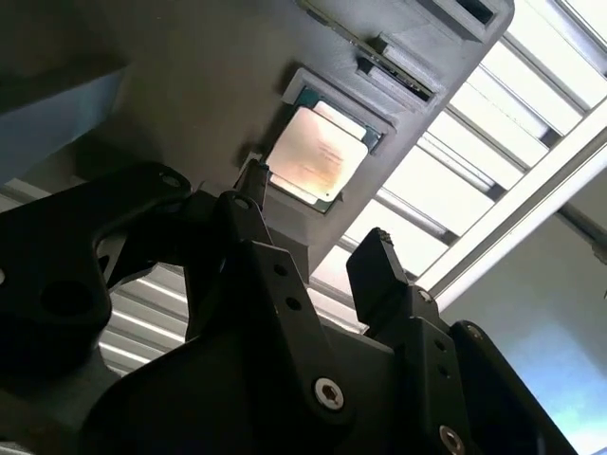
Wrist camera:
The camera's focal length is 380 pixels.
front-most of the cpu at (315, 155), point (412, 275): The cpu at (315, 155).
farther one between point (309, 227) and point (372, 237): Point (309, 227).
